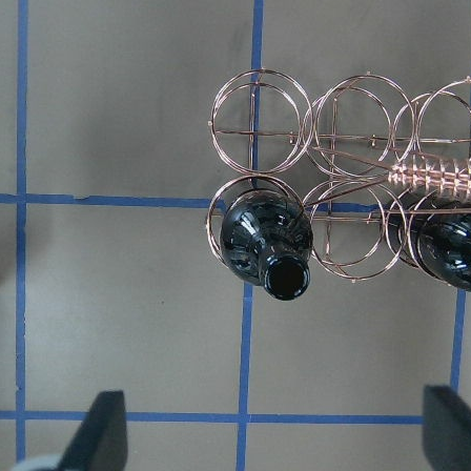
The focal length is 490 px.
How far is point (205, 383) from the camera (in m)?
0.542
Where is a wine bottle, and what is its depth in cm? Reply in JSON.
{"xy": [266, 229], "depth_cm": 35.0}
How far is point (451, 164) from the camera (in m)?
0.210
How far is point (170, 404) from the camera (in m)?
0.543
